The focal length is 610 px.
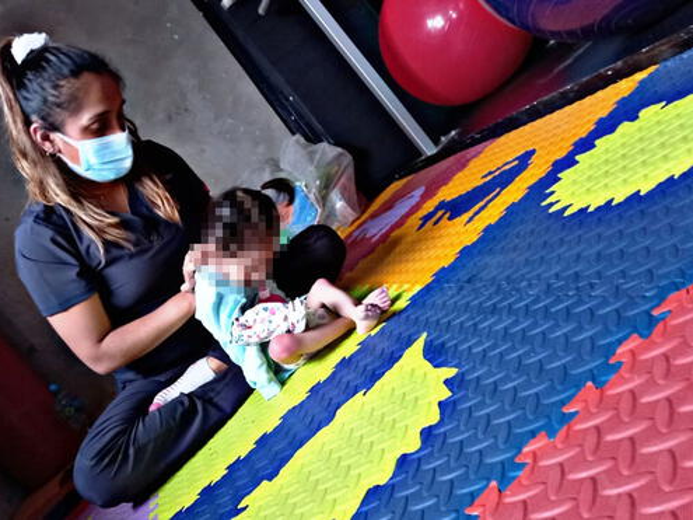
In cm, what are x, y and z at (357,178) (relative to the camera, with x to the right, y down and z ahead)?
(5, -40, 301)

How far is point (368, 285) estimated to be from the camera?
1.63 meters

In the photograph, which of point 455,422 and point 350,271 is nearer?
point 455,422

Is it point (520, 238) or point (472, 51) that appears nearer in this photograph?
point (520, 238)

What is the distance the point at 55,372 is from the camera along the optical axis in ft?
8.82

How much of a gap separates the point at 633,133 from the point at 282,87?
1945 millimetres

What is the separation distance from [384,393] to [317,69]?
219 centimetres

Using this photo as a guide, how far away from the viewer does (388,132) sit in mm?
2989

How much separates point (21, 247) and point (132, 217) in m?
0.27

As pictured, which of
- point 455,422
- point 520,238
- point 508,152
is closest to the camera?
point 455,422

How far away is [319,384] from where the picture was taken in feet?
4.25

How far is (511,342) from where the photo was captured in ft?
2.89

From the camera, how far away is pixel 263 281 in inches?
58.2

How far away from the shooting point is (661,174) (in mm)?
1030

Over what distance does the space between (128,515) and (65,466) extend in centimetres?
101

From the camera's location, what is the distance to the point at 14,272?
8.65 ft

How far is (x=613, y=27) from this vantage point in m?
1.88

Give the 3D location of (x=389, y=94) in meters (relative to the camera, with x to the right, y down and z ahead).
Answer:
(0.19, -0.75, 2.78)

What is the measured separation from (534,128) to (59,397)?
2.17m

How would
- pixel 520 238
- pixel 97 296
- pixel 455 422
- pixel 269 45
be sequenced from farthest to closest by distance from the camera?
pixel 269 45 > pixel 97 296 > pixel 520 238 > pixel 455 422

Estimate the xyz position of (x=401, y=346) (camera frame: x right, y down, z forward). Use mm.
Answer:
(99, 159, 1124)

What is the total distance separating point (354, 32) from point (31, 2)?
1.48 metres

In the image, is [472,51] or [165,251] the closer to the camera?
[165,251]
